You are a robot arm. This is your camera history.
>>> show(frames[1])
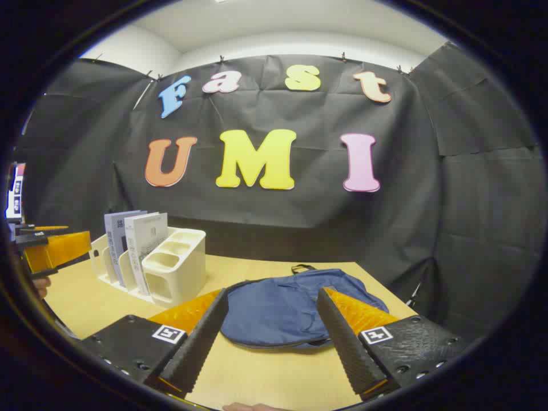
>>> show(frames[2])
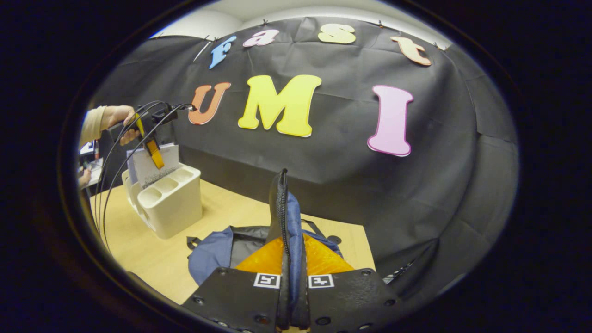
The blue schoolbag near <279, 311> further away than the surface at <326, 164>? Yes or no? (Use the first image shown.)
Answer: no
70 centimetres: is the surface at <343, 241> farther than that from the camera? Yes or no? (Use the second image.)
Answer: no
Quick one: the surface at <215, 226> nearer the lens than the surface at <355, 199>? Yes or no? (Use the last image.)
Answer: yes
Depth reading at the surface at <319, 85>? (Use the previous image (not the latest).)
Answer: approximately 76 centimetres
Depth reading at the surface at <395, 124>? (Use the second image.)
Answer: approximately 42 centimetres
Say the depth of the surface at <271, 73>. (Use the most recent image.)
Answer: approximately 54 centimetres
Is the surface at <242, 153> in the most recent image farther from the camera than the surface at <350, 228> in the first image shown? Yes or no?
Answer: no
